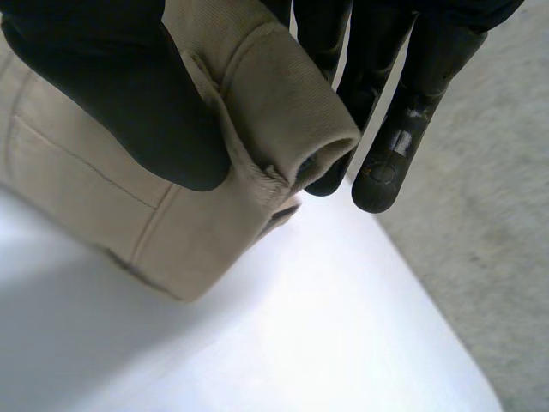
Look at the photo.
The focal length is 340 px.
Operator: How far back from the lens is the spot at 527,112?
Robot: The spot at 527,112 sits about 53.8 centimeters away.
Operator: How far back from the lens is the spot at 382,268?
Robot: The spot at 382,268 sits about 55.2 centimeters away.
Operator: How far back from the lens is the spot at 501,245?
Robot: The spot at 501,245 sits about 57.8 centimeters away.
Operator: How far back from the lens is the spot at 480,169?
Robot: The spot at 480,169 sits about 57.9 centimeters away.
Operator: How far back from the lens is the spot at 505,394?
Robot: The spot at 505,394 sits about 60.4 centimeters away.
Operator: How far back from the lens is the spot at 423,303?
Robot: The spot at 423,303 sits about 59.8 centimeters away.
